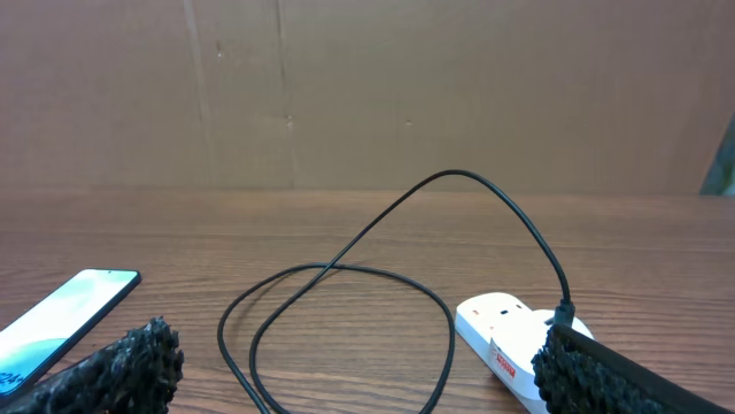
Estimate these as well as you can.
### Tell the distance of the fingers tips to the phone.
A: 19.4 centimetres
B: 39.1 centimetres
B

